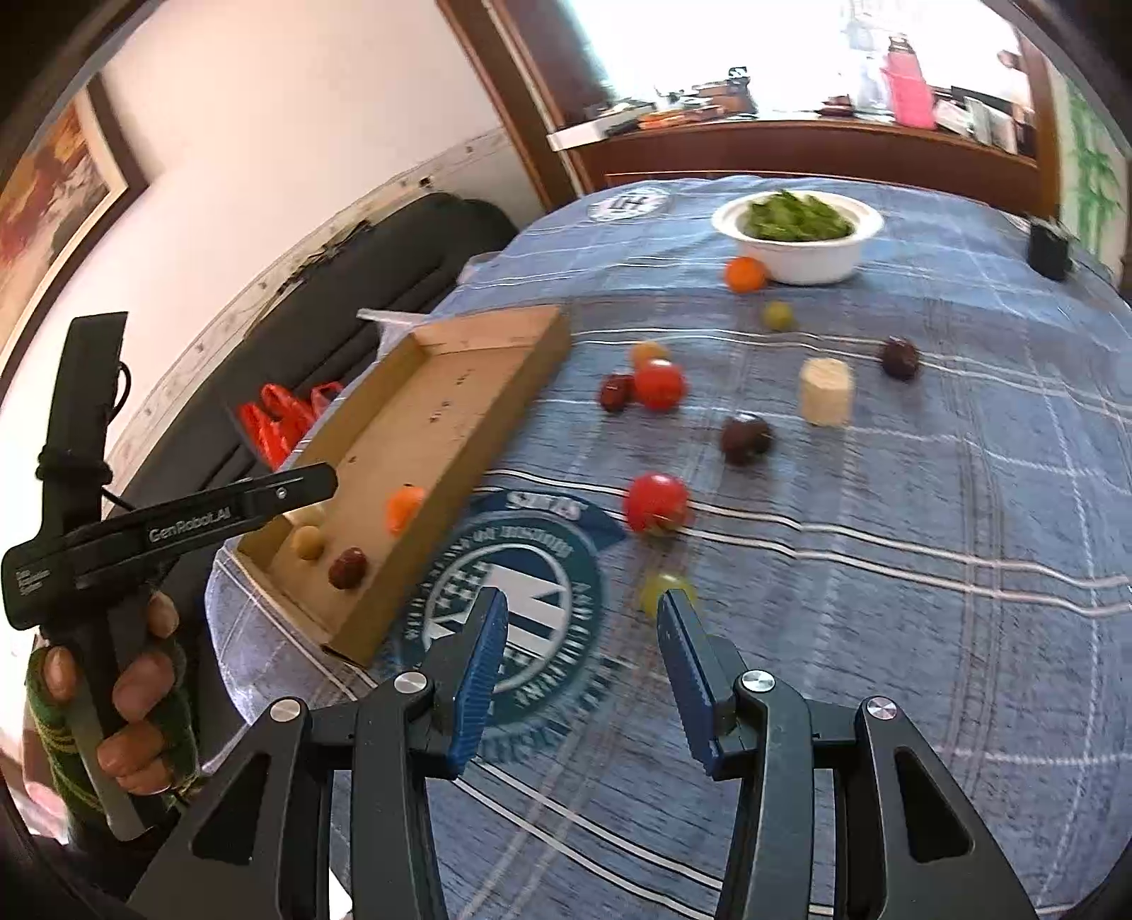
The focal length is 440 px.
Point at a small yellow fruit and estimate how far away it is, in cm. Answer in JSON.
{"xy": [309, 541], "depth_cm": 28.8}
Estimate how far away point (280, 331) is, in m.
0.985
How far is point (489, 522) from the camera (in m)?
0.257
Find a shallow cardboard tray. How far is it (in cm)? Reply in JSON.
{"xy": [537, 353], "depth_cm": 31.0}
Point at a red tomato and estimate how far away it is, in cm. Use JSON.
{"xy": [656, 501], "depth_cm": 19.5}
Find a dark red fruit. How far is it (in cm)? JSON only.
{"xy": [347, 568], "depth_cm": 25.7}
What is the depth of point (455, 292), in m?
0.548
